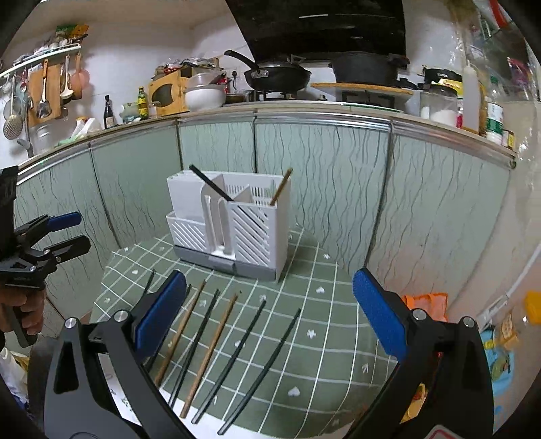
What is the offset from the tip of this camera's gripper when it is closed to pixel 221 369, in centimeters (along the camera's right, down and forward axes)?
(-6.6, 17.9, 9.7)

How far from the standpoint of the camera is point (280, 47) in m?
0.900

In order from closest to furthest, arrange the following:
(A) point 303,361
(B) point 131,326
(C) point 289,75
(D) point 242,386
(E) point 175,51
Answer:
(B) point 131,326
(D) point 242,386
(A) point 303,361
(C) point 289,75
(E) point 175,51

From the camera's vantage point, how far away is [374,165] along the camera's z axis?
1.730ft

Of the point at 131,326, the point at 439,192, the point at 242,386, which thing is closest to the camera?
the point at 131,326

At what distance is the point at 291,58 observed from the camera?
27.24 inches

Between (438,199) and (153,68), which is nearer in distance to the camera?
(438,199)

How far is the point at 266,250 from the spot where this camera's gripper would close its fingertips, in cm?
21.6

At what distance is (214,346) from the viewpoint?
257 millimetres

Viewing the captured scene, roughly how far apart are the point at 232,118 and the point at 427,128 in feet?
2.122

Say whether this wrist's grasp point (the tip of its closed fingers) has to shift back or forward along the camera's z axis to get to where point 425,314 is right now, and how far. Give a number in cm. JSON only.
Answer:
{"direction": "back", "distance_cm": 6.8}

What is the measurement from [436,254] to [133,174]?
46.68 inches

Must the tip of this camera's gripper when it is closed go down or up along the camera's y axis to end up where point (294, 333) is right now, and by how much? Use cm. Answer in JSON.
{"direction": "down", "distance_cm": 14.6}

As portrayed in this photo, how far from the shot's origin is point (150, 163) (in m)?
0.808

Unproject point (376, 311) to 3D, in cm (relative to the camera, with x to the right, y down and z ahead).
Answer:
(5.1, 4.5, 8.0)

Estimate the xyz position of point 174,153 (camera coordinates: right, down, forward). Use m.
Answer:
(-0.459, -0.304, 0.910)

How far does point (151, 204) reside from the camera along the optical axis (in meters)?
0.867

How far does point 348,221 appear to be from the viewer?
645 millimetres

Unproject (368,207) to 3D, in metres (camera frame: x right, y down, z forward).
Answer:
(0.308, -0.024, 0.588)

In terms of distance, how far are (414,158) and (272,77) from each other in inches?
25.60

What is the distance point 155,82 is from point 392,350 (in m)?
1.586

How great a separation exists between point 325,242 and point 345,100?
60.7cm

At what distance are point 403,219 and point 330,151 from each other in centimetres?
30.2

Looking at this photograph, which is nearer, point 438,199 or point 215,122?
point 438,199

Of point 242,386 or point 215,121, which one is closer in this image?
point 242,386

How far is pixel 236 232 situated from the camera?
0.345 meters

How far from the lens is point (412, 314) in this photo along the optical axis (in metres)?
0.063
